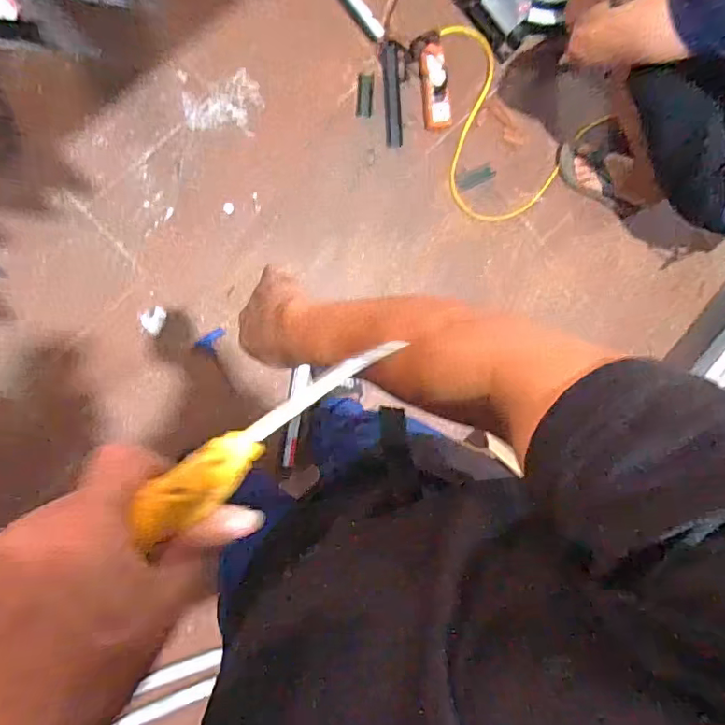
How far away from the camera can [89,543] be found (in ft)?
0.697

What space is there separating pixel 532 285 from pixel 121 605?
1328mm

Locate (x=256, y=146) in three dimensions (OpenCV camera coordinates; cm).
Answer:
(-24.9, -50.8, 123.9)

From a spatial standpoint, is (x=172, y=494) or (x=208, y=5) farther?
(x=208, y=5)

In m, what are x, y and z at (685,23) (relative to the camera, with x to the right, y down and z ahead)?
(0.692, -0.726, 1.130)

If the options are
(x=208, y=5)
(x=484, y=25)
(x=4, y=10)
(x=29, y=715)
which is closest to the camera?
(x=29, y=715)

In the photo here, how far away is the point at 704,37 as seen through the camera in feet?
3.635

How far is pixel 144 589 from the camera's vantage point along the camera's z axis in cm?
22.7

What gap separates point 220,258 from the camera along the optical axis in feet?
4.076

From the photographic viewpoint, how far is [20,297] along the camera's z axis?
1.201 metres

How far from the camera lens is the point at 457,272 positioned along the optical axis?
4.407 ft

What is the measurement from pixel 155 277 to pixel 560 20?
1.145 metres

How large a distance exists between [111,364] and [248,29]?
84.5 centimetres

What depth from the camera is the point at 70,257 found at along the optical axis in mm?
1199

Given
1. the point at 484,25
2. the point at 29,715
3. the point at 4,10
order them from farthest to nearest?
the point at 484,25 → the point at 4,10 → the point at 29,715

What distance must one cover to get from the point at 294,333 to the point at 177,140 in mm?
969

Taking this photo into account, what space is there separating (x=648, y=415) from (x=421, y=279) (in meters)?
1.139

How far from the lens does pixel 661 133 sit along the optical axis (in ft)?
3.951

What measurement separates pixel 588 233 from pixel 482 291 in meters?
0.342

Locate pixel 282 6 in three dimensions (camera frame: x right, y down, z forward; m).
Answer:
(-0.185, -0.824, 1.218)

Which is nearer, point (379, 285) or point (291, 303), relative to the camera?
point (291, 303)

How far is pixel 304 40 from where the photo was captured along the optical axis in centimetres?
123.8

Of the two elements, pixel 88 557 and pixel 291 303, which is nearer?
pixel 88 557
